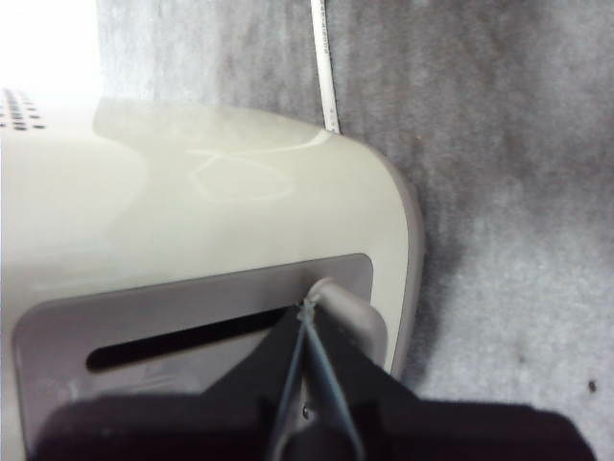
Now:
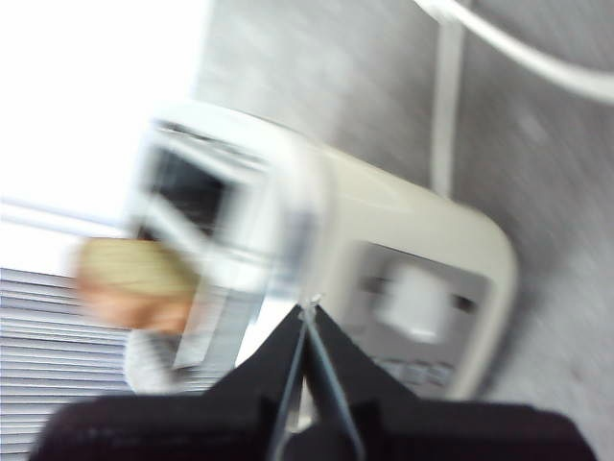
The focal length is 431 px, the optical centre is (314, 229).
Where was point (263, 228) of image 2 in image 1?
out of view
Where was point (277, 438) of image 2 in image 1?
on the gripper
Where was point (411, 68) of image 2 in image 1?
out of view
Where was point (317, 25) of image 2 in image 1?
out of view
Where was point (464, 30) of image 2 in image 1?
out of view
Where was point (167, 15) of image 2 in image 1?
out of view
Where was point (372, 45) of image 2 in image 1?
out of view
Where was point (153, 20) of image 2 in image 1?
out of view
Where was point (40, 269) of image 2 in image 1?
out of view
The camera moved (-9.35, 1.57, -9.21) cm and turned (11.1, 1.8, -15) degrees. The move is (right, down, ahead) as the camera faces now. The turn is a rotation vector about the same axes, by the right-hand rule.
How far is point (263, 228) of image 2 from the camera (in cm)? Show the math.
Match in image 1: out of view, so can't triangulate
Depth by eye ≈ 19.0 cm
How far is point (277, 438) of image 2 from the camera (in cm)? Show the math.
Match in image 1: it moves with the camera, so can't triangulate
Depth by eye ≈ 7.8 cm
